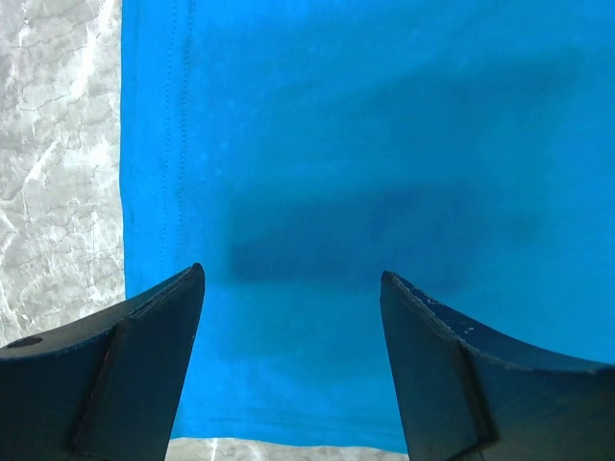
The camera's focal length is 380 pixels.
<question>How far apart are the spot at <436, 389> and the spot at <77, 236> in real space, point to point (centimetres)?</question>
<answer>Approximately 16.7 cm.</answer>
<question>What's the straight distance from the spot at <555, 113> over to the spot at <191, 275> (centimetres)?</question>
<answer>Approximately 15.5 cm.</answer>
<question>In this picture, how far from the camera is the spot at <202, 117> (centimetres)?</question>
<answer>Approximately 15.6 cm.</answer>
